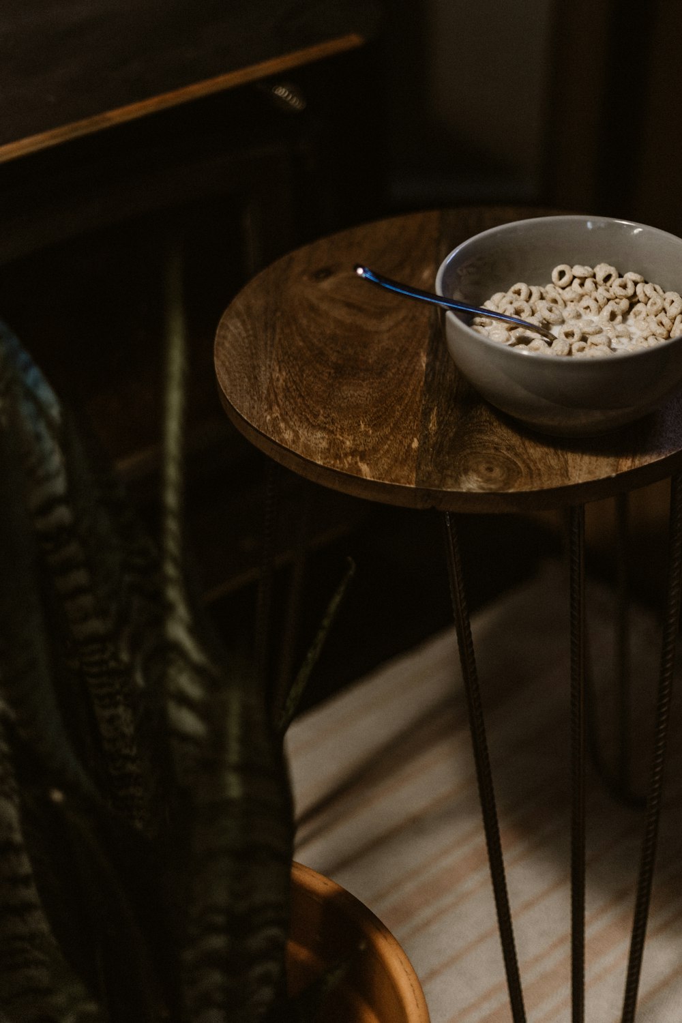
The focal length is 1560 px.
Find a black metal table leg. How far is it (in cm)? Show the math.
Location: (623, 650)
Edges: (620, 496), (632, 800)
Apparent span = √((632 − 620)² + (800 − 496)²) = 304 px
Real span ≈ 23.2 cm
Distance from the camera = focal length × real span ÷ apparent span = 1560 × 23.2 ÷ 304 = 119.1 cm
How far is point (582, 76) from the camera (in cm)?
141.7
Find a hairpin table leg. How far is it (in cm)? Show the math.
Location: (267, 573)
Edges: (269, 693), (271, 460)
Apparent span = √((271 − 269)² + (693 − 460)²) = 233 px
Real span ≈ 16.0 cm
Distance from the camera = focal length × real span ÷ apparent span = 1560 × 16.0 ÷ 233 = 107.1 cm
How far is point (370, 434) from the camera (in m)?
0.90
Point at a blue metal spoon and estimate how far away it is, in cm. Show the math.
Location: (446, 302)
Edges: (356, 271), (554, 335)
Apparent span = √((554 − 356)² + (335 − 271)²) = 208 px
Real span ≈ 12.4 cm
Distance from the camera = focal length × real span ÷ apparent span = 1560 × 12.4 ÷ 208 = 93.0 cm
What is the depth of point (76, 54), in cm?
107.0
